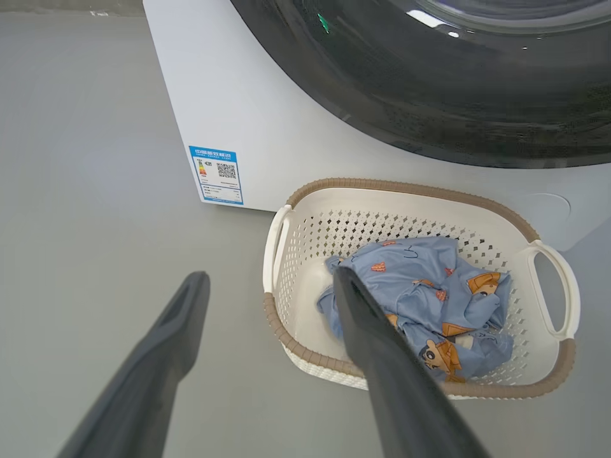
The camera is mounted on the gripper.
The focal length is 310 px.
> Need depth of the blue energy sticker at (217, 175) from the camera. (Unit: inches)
approx. 17.0 inches
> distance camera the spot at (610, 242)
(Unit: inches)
approx. 20.8 inches
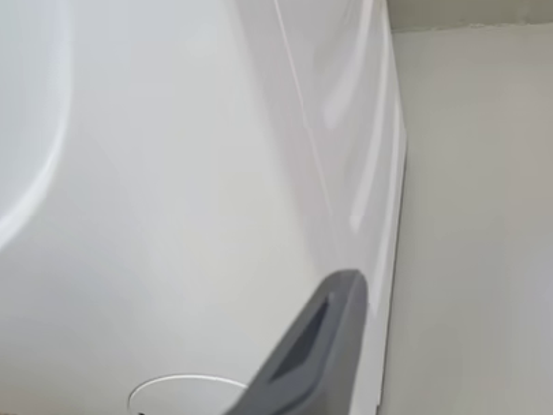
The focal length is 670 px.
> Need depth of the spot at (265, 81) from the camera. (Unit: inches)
approx. 12.1 inches
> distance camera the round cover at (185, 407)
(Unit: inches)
approx. 19.0 inches
